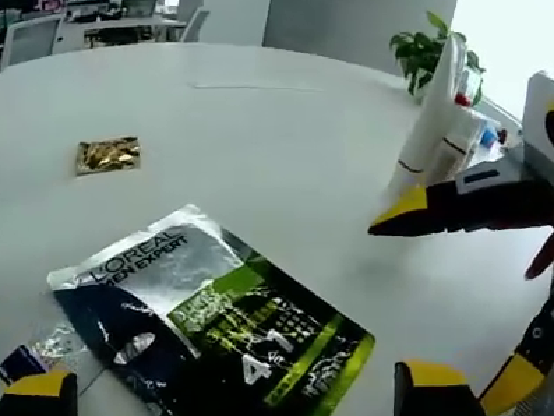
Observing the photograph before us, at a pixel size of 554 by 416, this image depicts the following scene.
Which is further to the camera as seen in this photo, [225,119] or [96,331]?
[225,119]

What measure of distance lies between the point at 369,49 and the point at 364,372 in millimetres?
3052

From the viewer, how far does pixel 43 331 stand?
110 millimetres

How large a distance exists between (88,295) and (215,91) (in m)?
0.398

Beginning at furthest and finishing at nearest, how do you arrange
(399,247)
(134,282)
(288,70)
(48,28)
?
(48,28), (288,70), (399,247), (134,282)

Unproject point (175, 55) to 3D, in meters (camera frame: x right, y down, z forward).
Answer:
(-0.250, -0.407, 0.668)

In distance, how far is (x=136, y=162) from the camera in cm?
24.6

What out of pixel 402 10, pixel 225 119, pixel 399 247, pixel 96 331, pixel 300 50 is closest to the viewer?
pixel 96 331

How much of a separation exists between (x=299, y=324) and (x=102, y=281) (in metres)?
0.115

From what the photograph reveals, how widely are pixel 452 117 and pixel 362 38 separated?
114.24 inches

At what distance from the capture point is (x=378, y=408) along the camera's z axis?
0.127 meters

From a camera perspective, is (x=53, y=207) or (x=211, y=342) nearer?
(x=211, y=342)

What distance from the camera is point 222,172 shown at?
263mm

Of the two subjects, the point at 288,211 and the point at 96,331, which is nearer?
the point at 96,331

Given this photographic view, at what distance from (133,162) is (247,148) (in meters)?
0.120

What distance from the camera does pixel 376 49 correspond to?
97.78 inches

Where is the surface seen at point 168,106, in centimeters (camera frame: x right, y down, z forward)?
(-14.3, -14.0, 36.5)

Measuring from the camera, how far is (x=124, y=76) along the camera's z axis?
0.464 m

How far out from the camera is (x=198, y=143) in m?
0.298

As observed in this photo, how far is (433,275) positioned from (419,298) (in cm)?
3.6

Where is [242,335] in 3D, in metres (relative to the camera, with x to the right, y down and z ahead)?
(-0.017, 0.065, 0.141)

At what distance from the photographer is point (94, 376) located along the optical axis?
0.341ft

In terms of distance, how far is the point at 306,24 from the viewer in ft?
9.642
